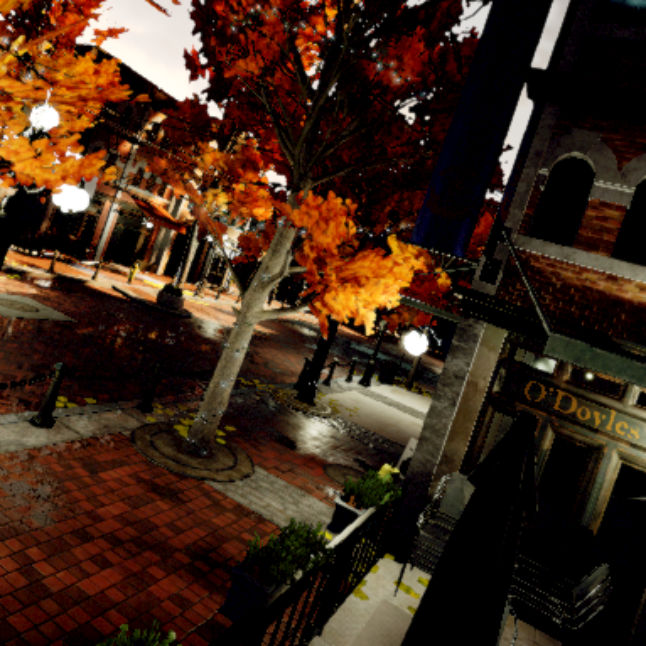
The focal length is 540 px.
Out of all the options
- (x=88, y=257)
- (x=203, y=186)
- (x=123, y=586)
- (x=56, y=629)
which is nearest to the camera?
(x=56, y=629)

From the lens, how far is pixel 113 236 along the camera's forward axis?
28186mm

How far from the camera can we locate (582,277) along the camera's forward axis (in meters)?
6.45

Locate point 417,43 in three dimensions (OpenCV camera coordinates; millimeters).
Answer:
(1177, -3510, 6450)

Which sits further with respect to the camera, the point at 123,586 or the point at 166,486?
the point at 166,486

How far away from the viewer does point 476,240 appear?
2003 centimetres

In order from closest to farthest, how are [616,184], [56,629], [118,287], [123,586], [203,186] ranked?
[56,629], [123,586], [616,184], [118,287], [203,186]

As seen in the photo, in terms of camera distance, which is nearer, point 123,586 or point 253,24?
point 123,586

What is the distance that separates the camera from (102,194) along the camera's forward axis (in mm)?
26073

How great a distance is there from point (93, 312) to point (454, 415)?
1217 centimetres

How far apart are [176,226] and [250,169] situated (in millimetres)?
7094

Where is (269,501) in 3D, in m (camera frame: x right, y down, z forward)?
(-0.72, 2.32, 7.38)

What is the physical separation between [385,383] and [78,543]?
15591 mm

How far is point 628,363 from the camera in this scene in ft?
11.3

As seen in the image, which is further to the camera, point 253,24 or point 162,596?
point 253,24

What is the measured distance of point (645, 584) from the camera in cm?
623

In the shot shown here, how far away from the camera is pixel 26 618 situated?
164 inches

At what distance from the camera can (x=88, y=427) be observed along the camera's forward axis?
25.0 ft

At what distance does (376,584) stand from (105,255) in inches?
1016

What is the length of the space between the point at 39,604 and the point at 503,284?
5714 millimetres

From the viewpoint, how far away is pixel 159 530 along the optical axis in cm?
586

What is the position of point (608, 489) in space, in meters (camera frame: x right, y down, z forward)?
(3.28, 1.89, 6.46)

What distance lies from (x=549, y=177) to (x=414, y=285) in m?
5.80
